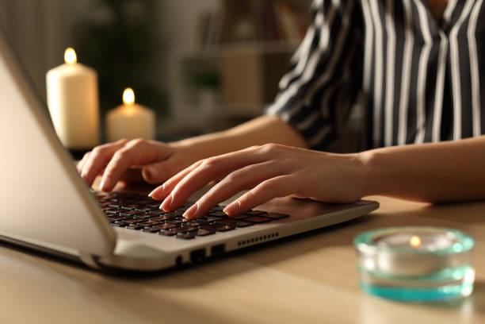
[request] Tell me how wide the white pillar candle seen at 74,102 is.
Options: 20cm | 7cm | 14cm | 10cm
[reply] 7cm
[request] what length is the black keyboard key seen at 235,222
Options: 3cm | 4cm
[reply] 3cm
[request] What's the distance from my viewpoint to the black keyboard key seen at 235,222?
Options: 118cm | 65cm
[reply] 65cm
